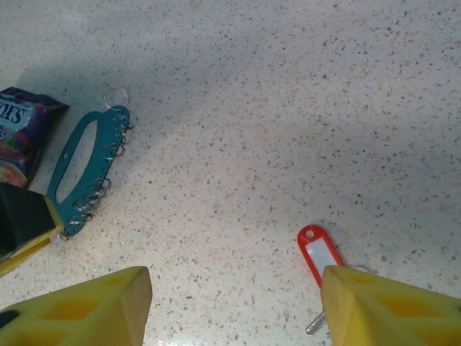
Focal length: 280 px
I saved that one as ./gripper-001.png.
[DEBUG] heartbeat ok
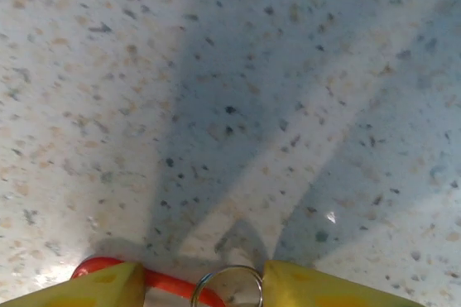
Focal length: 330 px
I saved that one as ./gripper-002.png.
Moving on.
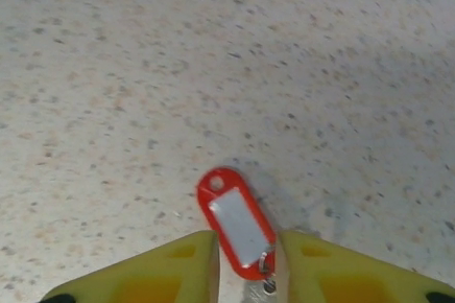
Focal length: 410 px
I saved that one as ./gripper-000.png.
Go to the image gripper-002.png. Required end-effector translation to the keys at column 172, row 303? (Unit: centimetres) 0.9 cm to the left, 0.9 cm down and 0.2 cm back
